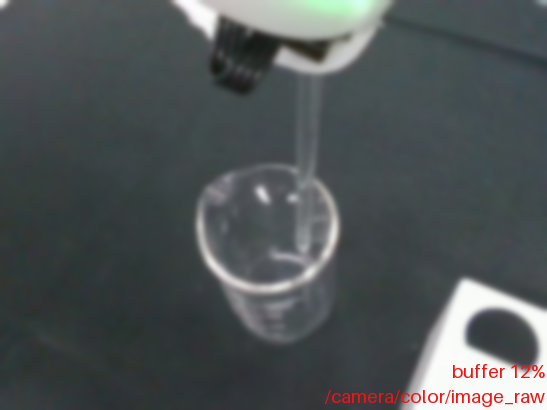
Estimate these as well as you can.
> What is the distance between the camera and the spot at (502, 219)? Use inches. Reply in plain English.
I'd estimate 13.7 in.
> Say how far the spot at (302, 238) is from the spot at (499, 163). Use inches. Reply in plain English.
6.4 in
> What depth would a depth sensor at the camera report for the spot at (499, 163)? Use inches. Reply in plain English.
14.6 in or so.
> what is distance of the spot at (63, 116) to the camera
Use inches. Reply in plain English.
It's 16.8 in away.
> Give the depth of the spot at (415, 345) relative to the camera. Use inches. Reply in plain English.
Roughly 12.3 in from the viewpoint.
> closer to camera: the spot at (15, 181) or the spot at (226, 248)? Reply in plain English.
Closer: the spot at (226, 248)
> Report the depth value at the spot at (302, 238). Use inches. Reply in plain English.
Estimated at 12.1 in.
